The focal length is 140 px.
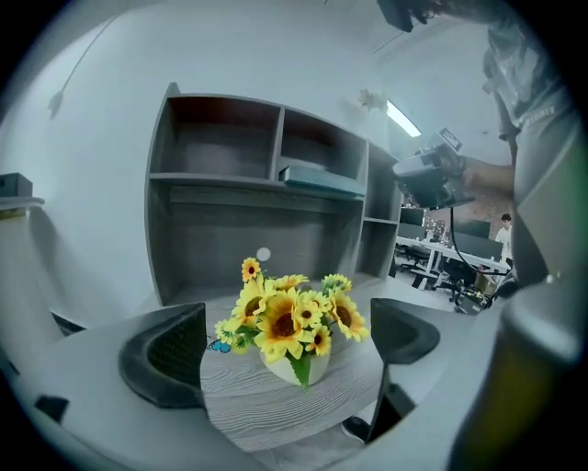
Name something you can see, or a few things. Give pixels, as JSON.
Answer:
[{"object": "flowers", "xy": [289, 318]}, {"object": "small white vase", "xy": [286, 367]}]

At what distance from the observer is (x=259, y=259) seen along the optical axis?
0.491m
